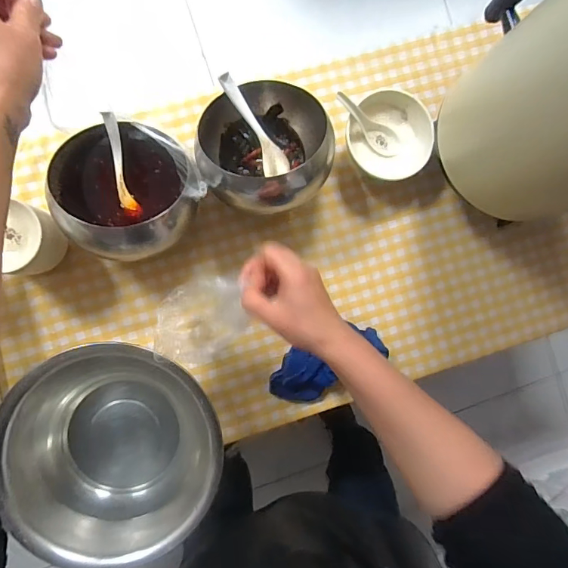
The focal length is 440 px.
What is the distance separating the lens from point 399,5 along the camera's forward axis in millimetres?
1506

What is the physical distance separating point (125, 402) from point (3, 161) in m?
0.392

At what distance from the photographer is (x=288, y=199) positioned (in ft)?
1.848

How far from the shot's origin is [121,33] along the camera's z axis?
137.1 centimetres

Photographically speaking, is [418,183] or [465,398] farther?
[465,398]

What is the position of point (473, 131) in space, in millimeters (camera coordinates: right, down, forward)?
(229, -185, 528)

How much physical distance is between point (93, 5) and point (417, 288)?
1.371m

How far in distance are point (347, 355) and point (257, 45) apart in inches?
50.05

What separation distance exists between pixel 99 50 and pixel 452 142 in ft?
4.196

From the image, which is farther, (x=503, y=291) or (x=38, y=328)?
(x=503, y=291)

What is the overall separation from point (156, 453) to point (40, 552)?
0.550 ft

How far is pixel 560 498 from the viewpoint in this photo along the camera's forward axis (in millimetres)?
1184

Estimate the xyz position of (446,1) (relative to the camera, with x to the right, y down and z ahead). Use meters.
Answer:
(0.521, -0.910, 1.402)

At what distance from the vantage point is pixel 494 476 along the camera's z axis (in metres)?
0.395

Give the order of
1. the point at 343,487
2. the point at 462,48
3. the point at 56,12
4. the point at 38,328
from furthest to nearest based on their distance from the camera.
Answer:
the point at 56,12 → the point at 343,487 → the point at 462,48 → the point at 38,328

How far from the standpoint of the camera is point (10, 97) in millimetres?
330

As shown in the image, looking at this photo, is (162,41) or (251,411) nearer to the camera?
(251,411)

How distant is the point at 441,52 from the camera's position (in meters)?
0.669

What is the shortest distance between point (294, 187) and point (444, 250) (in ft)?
0.904

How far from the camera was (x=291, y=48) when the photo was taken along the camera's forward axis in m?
1.410

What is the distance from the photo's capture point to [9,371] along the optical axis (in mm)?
604

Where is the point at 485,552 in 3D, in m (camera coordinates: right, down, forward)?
(0.174, 0.232, 0.376)

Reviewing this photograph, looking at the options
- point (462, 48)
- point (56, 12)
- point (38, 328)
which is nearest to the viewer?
point (38, 328)
